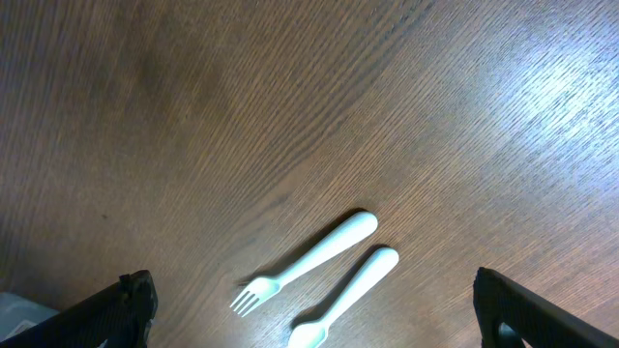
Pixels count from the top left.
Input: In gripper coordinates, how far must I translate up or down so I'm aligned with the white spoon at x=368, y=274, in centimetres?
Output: Shift 11.9 centimetres down.
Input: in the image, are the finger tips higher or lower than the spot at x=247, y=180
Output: In the image, the finger tips appear lower than the spot at x=247, y=180.
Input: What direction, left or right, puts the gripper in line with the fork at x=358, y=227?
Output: Right, I think.
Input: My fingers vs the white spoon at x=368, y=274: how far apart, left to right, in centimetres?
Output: Best guess: 5.2 centimetres to the right.
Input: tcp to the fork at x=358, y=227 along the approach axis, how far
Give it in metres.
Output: Estimated 0.134 metres.
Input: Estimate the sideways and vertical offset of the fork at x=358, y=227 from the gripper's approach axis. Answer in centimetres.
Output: Move 4.0 centimetres to the right and 7.0 centimetres down.
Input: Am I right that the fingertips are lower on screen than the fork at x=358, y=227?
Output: Yes.
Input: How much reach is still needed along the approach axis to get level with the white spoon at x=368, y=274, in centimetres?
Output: 13.6 centimetres.
